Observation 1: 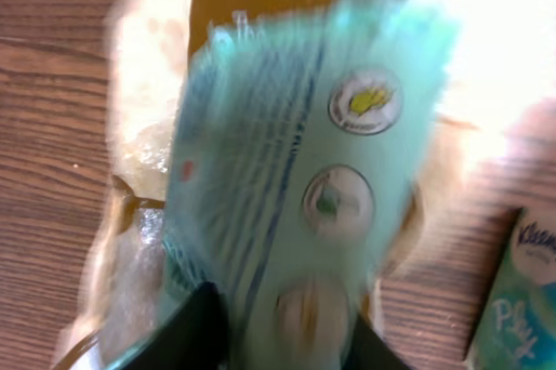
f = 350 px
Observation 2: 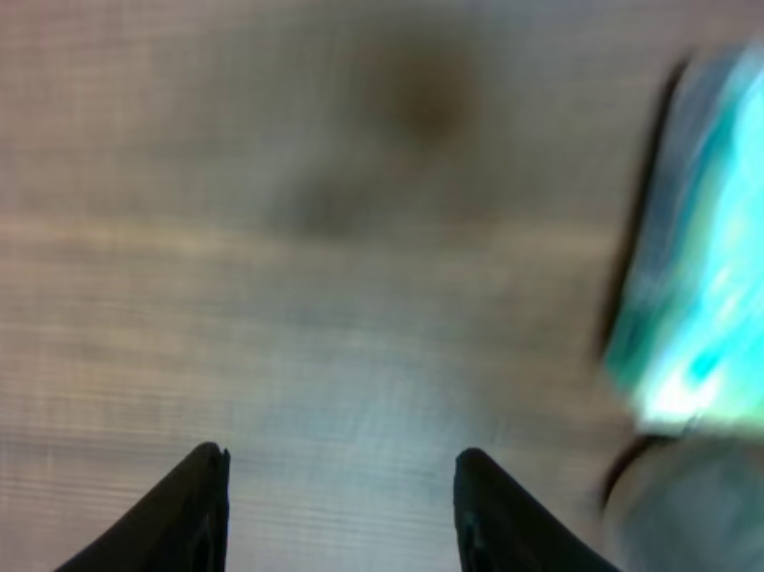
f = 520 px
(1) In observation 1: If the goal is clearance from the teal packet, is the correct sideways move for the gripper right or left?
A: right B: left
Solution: B
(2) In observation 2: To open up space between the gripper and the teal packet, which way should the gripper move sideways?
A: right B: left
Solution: B
